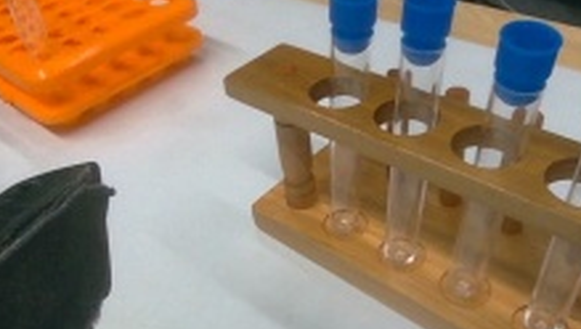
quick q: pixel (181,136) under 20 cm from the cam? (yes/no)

No

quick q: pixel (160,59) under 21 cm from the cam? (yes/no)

No

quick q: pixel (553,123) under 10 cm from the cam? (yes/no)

No

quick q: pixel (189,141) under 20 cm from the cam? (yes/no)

No

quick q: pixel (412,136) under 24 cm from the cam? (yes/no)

Yes

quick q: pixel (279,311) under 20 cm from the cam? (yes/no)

No

